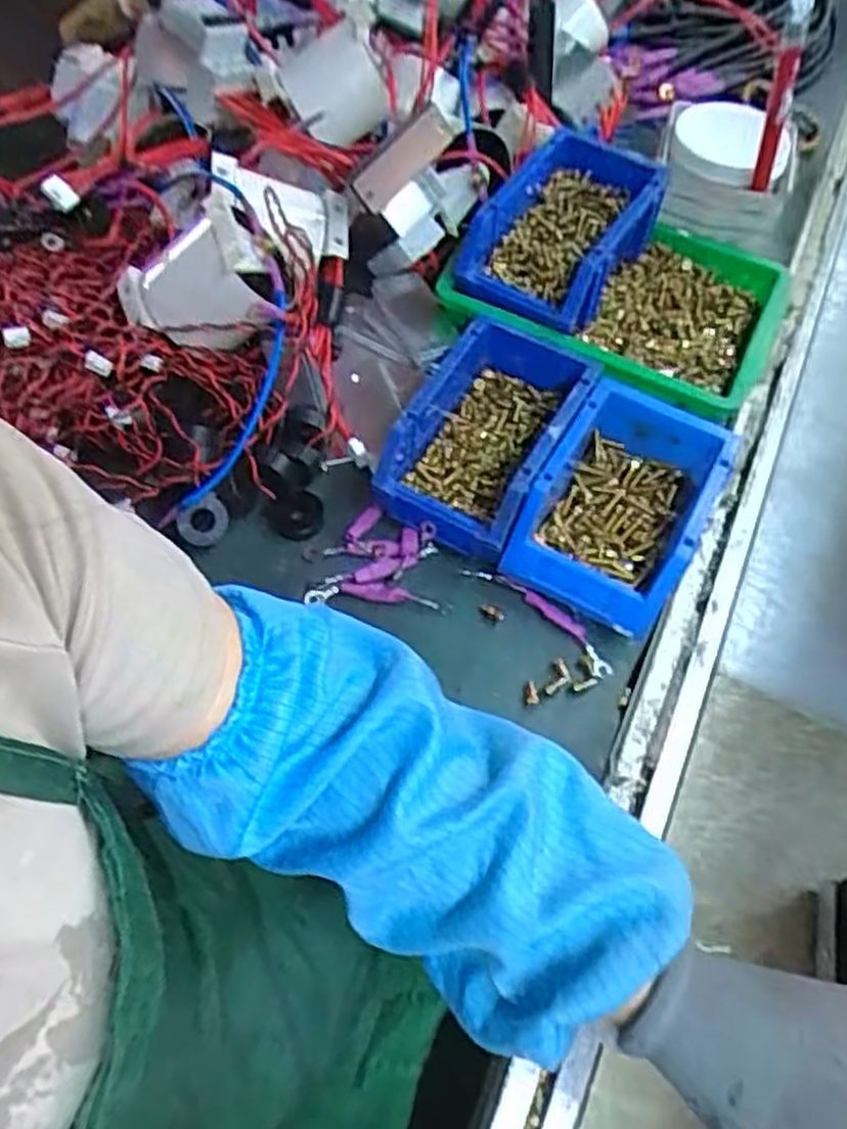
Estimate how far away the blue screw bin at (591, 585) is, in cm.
55.0
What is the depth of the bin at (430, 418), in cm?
56.9
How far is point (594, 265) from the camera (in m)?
0.60
